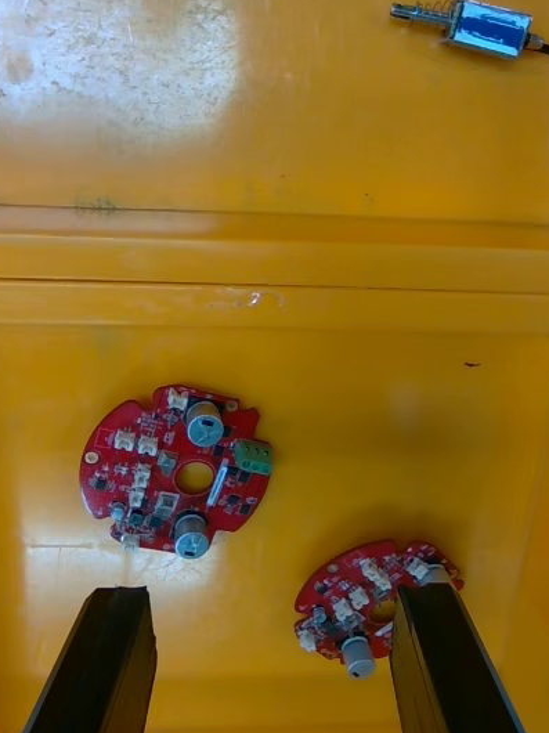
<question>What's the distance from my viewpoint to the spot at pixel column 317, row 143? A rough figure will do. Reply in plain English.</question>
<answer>The spot at pixel column 317, row 143 is at a depth of 23 centimetres.</answer>
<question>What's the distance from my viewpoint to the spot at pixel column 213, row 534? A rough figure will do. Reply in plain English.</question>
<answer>The spot at pixel column 213, row 534 is at a depth of 29 centimetres.</answer>
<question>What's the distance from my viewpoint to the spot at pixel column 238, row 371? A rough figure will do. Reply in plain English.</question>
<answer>The spot at pixel column 238, row 371 is at a depth of 26 centimetres.</answer>
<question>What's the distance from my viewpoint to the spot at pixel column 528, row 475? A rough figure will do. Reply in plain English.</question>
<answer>The spot at pixel column 528, row 475 is at a depth of 29 centimetres.</answer>
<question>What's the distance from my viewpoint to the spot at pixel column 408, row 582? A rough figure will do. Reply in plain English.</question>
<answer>The spot at pixel column 408, row 582 is at a depth of 29 centimetres.</answer>
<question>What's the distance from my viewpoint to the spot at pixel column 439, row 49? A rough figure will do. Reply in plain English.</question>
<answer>The spot at pixel column 439, row 49 is at a depth of 22 centimetres.</answer>
